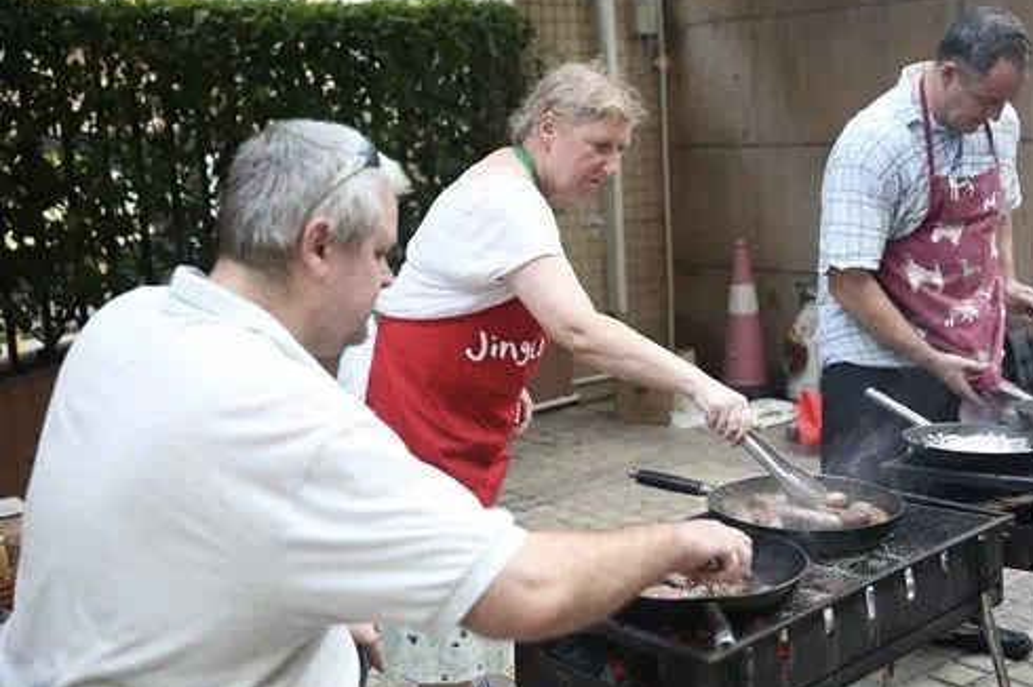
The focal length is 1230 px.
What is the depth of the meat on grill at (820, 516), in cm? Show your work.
Endpoints: (736, 511), (887, 513)
True size ≈ 33.1 cm
Apparent size = √((887 − 736)² + (513 − 511)²) = 151 px
Depth = focal length × true size / apparent size = 1230 × 33.1 / 151 = 269.6 cm
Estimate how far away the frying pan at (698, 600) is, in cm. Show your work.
Endpoints: (647, 627), (797, 546)
True size ≈ 30.1 cm
Apparent size = √((797 − 647)² + (627 − 546)²) = 170 px
Depth = focal length × true size / apparent size = 1230 × 30.1 / 170 = 217.8 cm
